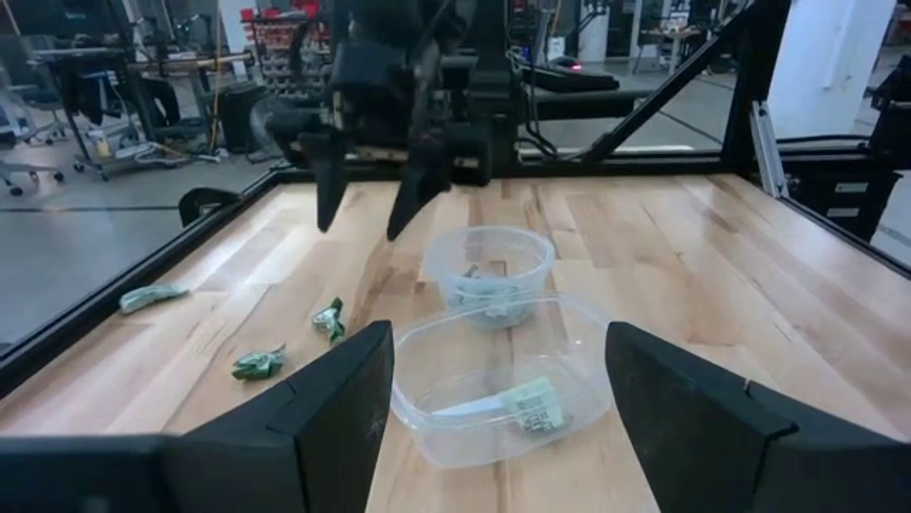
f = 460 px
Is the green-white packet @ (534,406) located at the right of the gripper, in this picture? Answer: yes
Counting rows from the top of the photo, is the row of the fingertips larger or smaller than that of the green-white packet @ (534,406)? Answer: The row number is smaller for the fingertips.
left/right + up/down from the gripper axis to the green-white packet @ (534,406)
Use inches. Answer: Move the gripper 1.4 inches right and 4.8 inches down.
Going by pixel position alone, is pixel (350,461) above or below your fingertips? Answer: In the picture, pixel (350,461) is below the fingertips.
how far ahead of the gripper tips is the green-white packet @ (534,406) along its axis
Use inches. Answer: The green-white packet @ (534,406) is 5.3 inches ahead.
